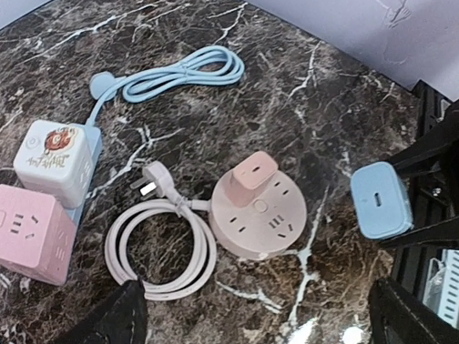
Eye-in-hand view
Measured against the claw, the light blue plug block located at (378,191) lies right.
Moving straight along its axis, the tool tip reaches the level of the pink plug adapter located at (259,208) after nineteen centimetres.
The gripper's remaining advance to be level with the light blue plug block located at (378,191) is eight centimetres.
